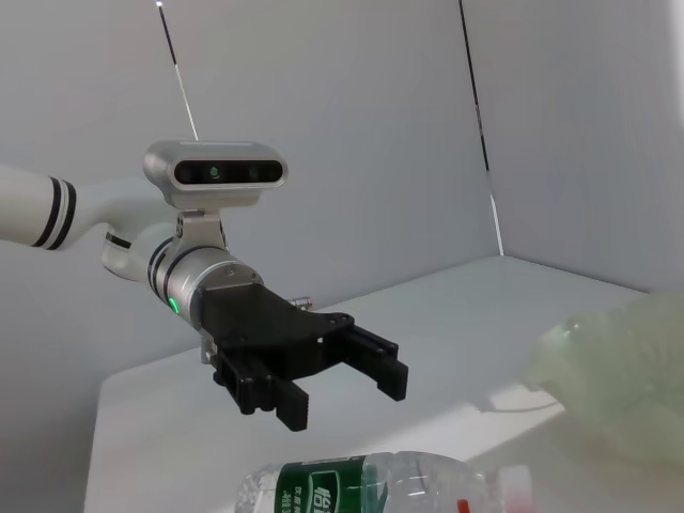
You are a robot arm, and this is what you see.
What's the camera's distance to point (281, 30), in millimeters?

853 millimeters or so.

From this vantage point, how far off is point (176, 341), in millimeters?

Somewhere near 895 millimeters.

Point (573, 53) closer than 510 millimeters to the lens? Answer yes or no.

No.

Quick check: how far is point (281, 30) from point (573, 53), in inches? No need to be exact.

They're about 15 inches apart.

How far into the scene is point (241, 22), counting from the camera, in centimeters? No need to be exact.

Roughly 84 centimeters.

